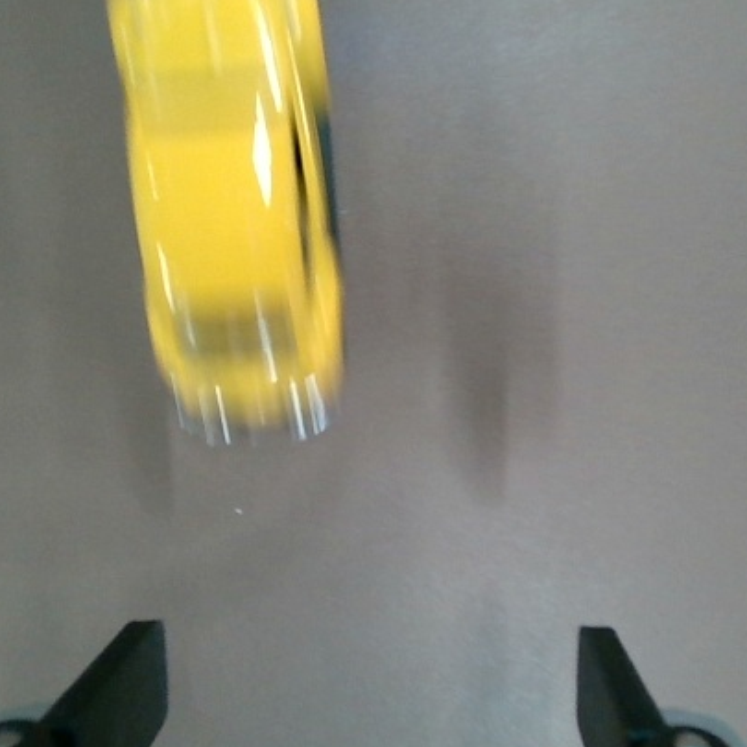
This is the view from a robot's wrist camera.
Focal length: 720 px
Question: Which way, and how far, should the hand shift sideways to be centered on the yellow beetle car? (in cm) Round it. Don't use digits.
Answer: Left: three centimetres

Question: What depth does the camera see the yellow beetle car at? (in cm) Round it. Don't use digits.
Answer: Thirteen centimetres

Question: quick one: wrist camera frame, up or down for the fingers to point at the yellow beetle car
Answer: Up

